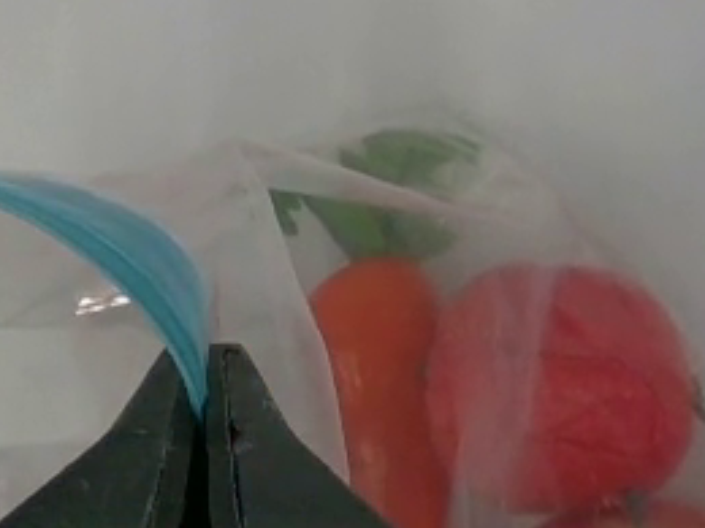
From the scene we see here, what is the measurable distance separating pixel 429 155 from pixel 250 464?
0.824ft

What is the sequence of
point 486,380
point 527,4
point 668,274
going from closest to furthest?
point 486,380, point 668,274, point 527,4

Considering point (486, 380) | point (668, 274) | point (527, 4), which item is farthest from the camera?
point (527, 4)

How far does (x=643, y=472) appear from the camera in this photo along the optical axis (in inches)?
10.96

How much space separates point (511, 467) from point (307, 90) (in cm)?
14.7

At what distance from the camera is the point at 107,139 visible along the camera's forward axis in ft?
1.245

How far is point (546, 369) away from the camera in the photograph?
0.286 m

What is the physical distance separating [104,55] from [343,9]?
93 millimetres

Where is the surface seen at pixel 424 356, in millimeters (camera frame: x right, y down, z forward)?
(19, 26, 303)

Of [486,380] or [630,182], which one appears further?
[630,182]

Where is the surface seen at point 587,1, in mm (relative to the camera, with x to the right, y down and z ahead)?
(72, -82, 338)

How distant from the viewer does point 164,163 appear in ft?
1.216

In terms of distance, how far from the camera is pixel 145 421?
0.364 ft

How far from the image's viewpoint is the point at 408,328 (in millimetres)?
308

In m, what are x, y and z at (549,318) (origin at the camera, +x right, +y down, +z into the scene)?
(0.051, 0.014, 0.291)

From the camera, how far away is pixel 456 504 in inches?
11.17

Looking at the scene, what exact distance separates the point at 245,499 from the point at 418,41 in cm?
27.8

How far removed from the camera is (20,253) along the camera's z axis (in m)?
0.341

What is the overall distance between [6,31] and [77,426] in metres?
0.163

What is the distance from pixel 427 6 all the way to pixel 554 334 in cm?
12.5

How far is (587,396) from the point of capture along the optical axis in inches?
11.07

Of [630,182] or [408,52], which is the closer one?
[630,182]
